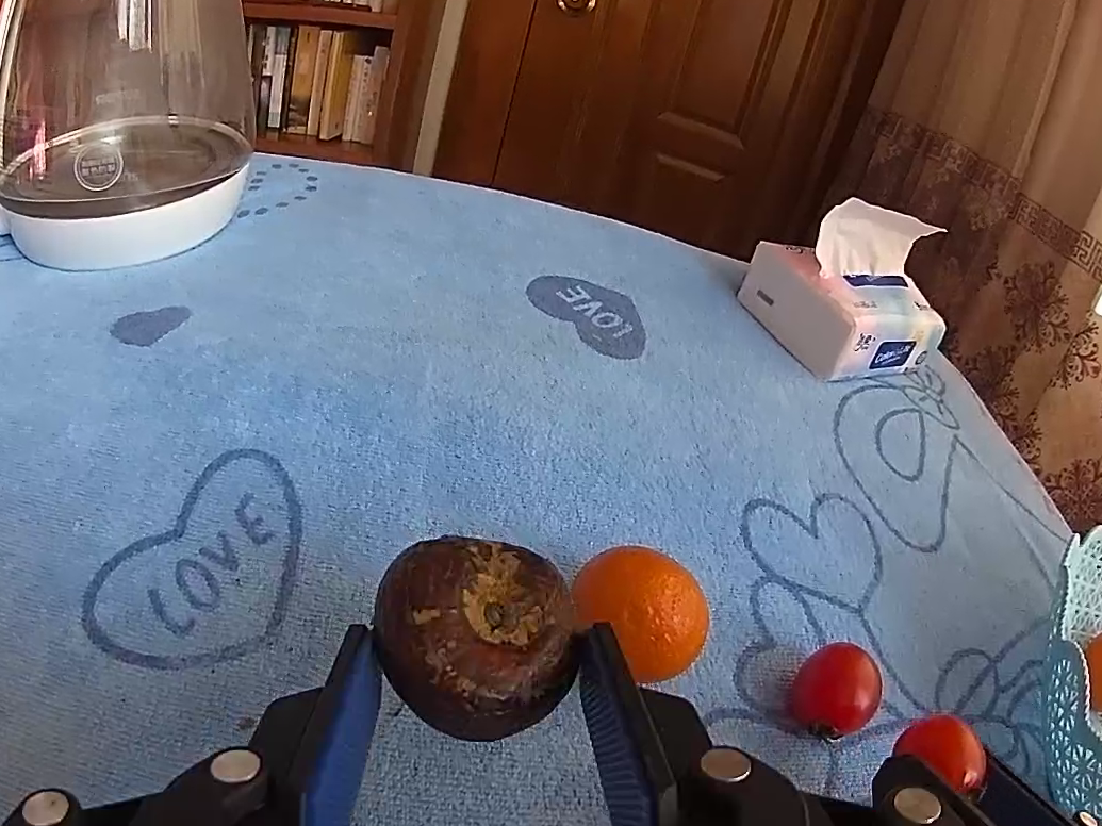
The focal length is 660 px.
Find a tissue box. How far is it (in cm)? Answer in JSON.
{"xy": [844, 326], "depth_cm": 32.3}
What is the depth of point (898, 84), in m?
0.79
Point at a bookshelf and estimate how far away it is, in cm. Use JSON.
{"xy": [407, 33], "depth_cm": 90.9}
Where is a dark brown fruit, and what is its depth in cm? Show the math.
Pixel: (472, 618)
Edge pixels: (474, 539), (474, 740)
Apparent size = 740 - 539 = 201 px
Real size ≈ 3.8 cm
Depth = focal length × real size / apparent size = 660 × 3.8 / 201 = 12.5 cm
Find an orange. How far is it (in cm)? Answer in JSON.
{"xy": [637, 590], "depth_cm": 16.2}
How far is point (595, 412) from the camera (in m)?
0.27
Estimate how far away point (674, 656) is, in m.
0.16
